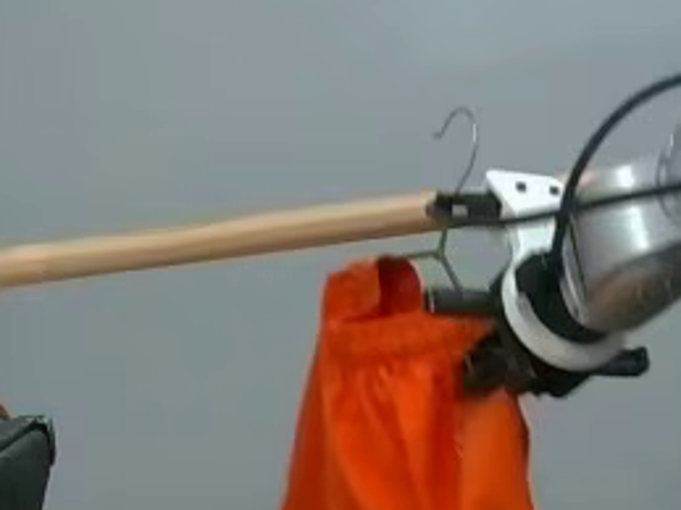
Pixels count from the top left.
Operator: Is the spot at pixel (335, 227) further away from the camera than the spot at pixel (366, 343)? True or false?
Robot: True
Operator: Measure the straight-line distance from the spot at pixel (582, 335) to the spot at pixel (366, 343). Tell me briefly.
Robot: I get 116 mm.
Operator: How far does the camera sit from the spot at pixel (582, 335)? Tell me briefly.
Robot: Close to 501 mm.
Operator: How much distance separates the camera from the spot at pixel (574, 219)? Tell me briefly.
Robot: Looks like 478 mm.
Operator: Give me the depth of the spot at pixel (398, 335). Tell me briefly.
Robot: About 549 mm.
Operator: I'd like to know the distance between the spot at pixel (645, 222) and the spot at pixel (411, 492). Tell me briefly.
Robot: About 193 mm, straight-line.
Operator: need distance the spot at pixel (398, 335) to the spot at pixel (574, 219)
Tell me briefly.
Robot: Just about 118 mm.
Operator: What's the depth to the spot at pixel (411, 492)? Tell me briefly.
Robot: 545 mm from the camera.
